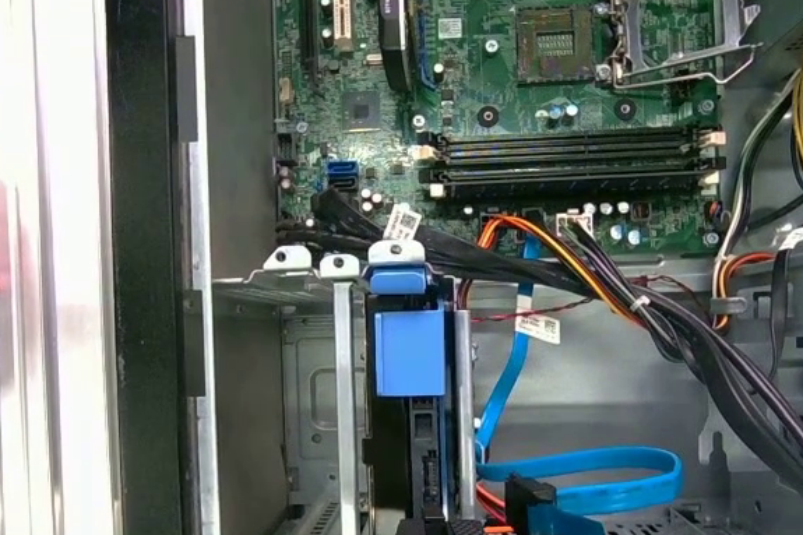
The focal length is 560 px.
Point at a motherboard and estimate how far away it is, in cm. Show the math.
Pixel: (465, 105)
Endpoints: (275, 123), (718, 123)
Size in pixels = 718 − 275 = 443 px
Physical size ≈ 24.5 cm
Depth = focal length × physical size / size in pixels = 560 × 24.5 / 443 = 31.0 cm
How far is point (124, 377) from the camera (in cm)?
16.0
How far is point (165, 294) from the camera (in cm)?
15.9
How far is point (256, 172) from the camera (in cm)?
27.6
